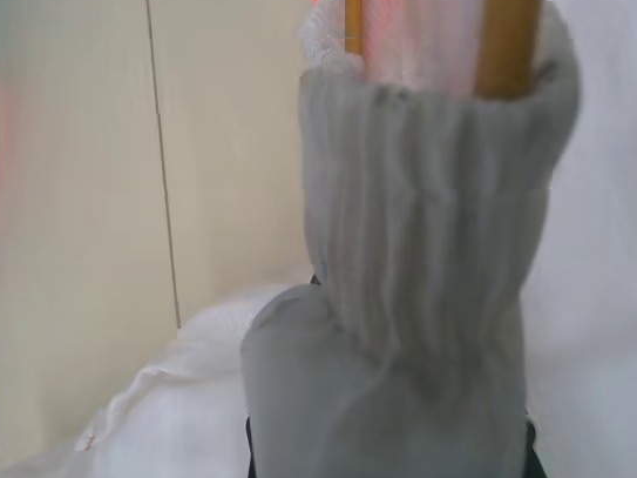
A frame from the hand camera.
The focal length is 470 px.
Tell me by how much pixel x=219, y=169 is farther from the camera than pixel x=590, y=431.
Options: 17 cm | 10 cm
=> 10 cm
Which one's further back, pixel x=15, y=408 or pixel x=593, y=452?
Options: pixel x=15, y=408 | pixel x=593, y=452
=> pixel x=15, y=408
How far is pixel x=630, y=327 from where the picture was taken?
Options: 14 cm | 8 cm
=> 14 cm
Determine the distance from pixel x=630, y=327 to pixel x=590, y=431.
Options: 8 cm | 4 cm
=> 4 cm
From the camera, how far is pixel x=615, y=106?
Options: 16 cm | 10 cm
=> 16 cm
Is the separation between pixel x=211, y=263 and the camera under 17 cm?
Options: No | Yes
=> No
